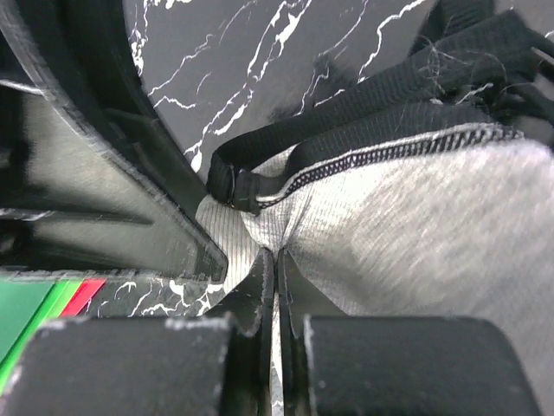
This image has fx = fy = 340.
* **the grey fabric at <415, 217> depth estimate:** 0.13 m
* **the spot at <441, 398> z-depth:** 0.03 m
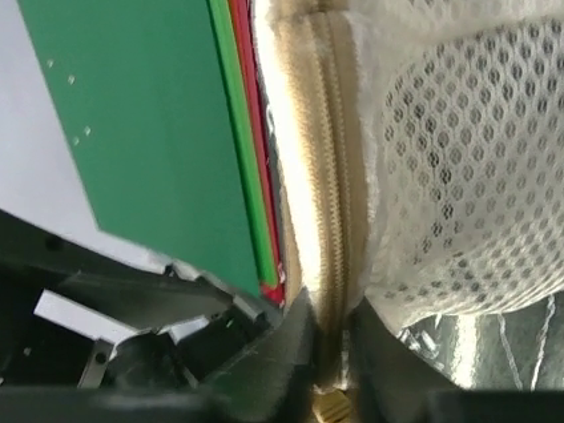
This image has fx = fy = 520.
* **the spot at <216, 53> depth estimate:** 0.39 m
* **the spot at <162, 365> z-depth:** 0.50 m
